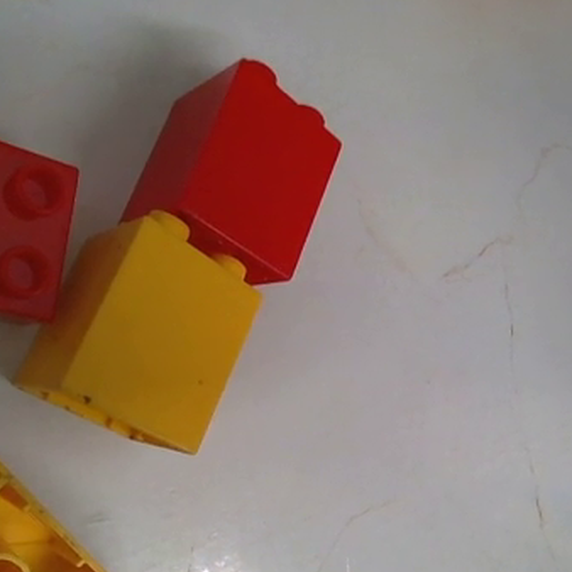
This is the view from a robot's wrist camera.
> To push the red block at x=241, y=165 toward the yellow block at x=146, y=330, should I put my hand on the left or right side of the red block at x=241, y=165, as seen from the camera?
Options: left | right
right
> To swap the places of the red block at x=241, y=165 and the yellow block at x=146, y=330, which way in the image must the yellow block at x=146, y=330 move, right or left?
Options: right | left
right
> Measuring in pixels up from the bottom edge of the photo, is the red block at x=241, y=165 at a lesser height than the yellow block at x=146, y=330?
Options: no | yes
no
